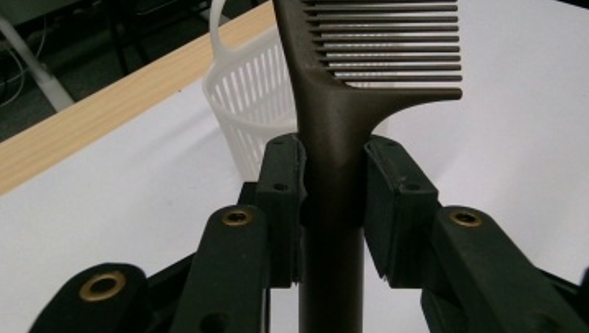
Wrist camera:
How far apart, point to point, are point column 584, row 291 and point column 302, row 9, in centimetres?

Best guess: 8.9 centimetres.

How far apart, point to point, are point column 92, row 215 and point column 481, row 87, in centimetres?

Best guess: 35.1 centimetres.

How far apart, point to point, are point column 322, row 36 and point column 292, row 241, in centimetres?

Best guess: 5.6 centimetres.

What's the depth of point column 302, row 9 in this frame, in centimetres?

9.7 centimetres, roughly.

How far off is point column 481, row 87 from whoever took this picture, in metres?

I'd estimate 0.329 metres.

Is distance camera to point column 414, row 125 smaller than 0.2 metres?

no

